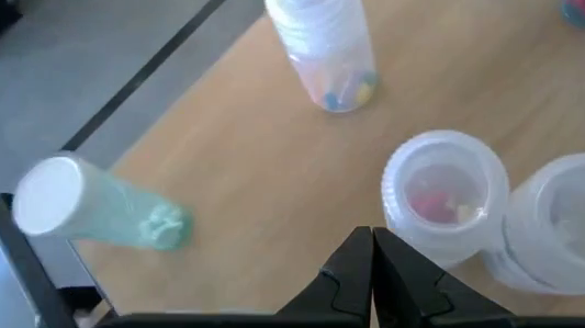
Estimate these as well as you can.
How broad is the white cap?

2.6 centimetres

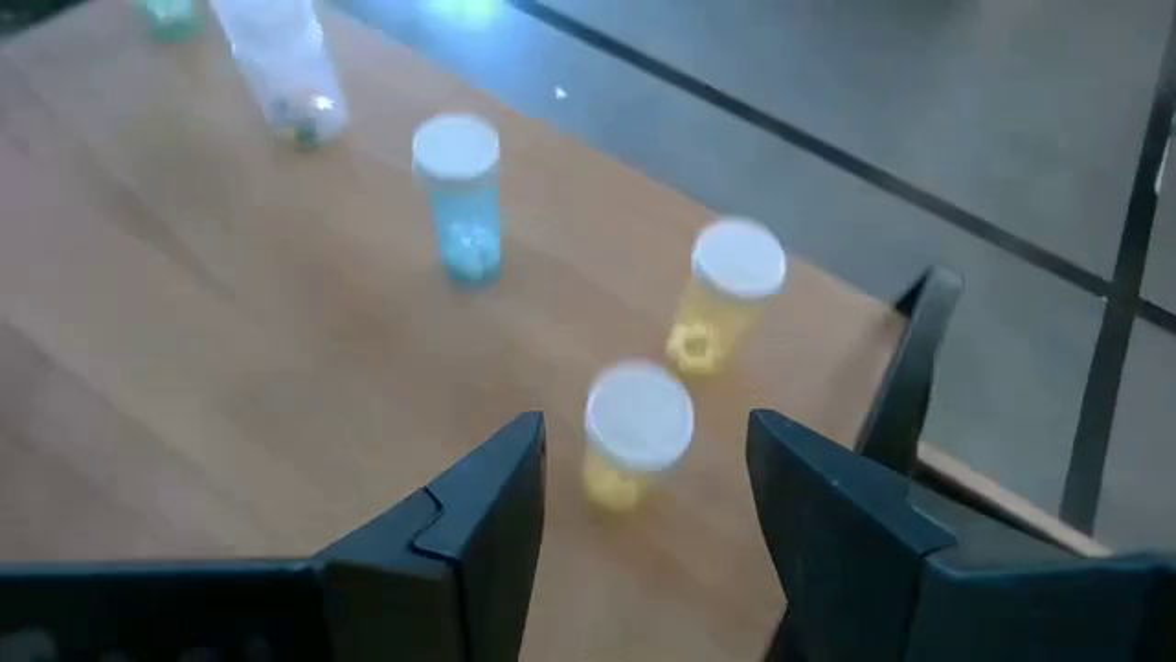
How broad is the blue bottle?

2.2 centimetres

